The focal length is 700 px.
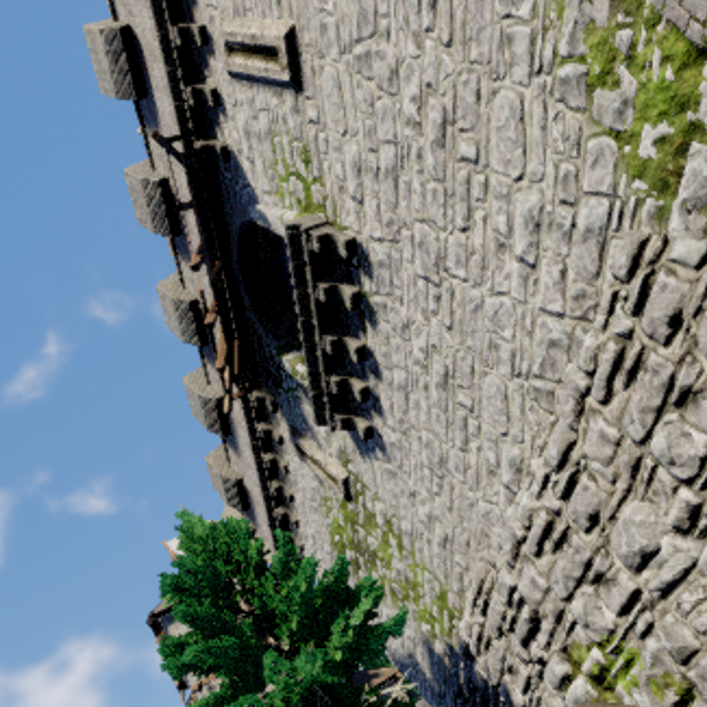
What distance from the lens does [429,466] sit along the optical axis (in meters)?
12.0

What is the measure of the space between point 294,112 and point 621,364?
694 centimetres

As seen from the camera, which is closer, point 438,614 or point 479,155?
point 479,155

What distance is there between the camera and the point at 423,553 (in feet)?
44.0

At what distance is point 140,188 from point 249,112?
517 cm

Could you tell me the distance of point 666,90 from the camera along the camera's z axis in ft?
21.5

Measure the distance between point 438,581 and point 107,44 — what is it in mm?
13052

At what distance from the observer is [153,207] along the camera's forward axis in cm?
1731

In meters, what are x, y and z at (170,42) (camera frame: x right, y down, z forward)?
(-3.51, -5.70, 14.33)

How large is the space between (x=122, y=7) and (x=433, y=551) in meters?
12.7

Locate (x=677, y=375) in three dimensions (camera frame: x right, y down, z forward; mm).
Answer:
(3097, 276, 6895)

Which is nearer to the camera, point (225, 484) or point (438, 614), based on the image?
point (438, 614)

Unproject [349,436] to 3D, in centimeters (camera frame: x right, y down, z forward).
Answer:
(-11, 182, 1444)

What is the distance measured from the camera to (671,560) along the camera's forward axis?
7199mm

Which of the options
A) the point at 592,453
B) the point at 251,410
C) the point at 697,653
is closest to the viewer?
the point at 697,653

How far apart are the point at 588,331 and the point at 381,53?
14.6ft

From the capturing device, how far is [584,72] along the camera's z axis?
719 centimetres

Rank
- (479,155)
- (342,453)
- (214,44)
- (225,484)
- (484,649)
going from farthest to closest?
(225,484)
(342,453)
(214,44)
(484,649)
(479,155)

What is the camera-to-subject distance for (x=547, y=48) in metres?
7.47

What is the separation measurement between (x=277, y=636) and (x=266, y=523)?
7853mm

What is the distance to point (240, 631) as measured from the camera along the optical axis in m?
11.9

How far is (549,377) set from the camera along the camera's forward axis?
882 cm

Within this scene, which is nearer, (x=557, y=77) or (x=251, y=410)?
(x=557, y=77)
